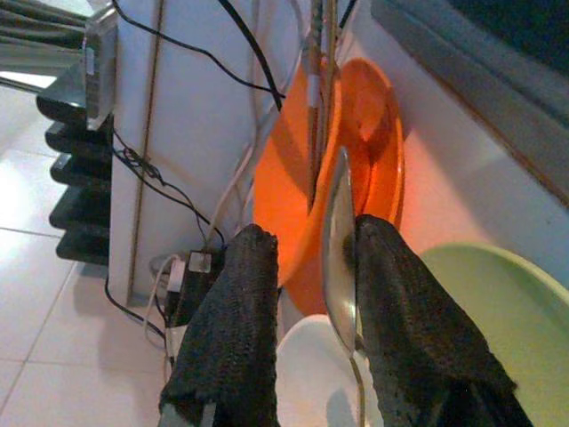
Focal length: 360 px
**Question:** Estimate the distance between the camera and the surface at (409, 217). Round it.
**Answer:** It's roughly 22 centimetres from the lens.

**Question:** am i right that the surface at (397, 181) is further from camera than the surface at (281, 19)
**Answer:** No.

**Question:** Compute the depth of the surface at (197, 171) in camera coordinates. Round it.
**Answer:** Estimated at 50 centimetres.

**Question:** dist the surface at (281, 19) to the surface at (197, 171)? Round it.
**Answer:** It's about 23 centimetres.

